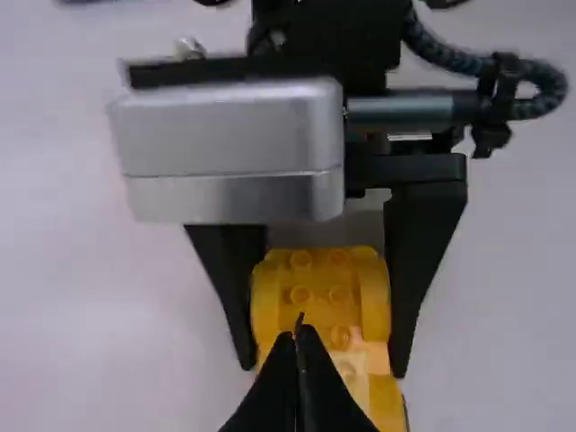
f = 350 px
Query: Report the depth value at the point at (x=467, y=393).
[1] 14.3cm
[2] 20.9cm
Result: [1] 14.3cm
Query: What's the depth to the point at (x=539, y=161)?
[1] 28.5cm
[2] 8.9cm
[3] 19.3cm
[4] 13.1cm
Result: [3] 19.3cm
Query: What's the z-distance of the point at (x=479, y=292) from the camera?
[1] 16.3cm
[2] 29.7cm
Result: [1] 16.3cm
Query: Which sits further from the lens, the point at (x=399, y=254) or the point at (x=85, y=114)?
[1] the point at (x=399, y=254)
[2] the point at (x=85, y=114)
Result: [2] the point at (x=85, y=114)
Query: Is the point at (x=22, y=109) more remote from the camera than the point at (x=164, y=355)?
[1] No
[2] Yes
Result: [2] Yes
